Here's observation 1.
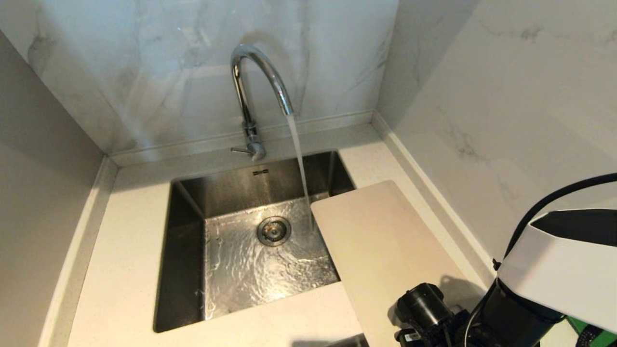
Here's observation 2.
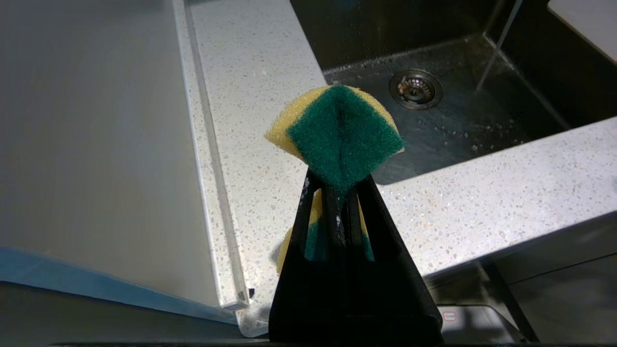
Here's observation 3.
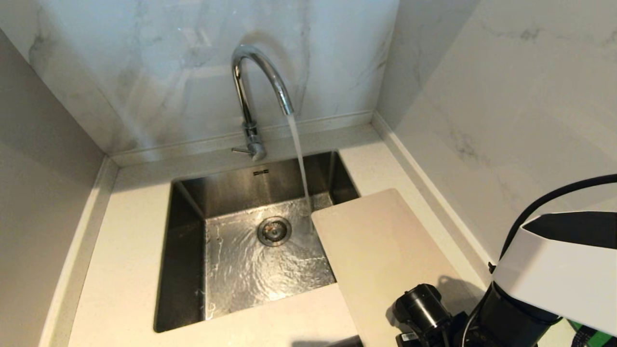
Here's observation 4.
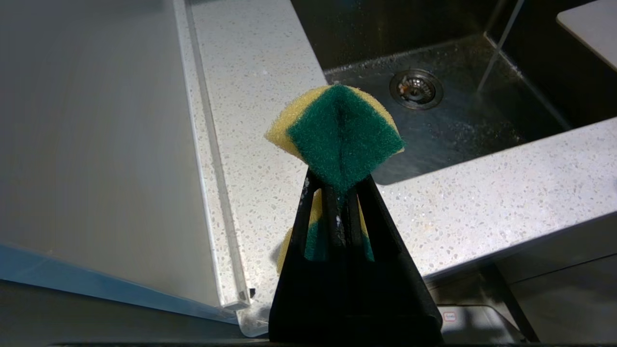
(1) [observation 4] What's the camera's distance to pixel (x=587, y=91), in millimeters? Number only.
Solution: 598
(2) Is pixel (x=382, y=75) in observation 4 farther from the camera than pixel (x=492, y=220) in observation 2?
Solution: yes
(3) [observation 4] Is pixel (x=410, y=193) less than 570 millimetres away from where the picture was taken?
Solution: yes
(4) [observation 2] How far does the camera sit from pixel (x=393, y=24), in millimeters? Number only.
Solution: 663
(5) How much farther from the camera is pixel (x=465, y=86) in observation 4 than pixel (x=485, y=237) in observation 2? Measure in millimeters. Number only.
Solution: 392
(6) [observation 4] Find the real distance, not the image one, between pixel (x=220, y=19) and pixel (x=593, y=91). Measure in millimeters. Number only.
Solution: 695
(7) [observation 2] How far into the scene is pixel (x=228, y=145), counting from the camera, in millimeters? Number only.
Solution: 373
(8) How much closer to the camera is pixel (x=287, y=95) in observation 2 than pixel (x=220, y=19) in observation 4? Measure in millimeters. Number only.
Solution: 82
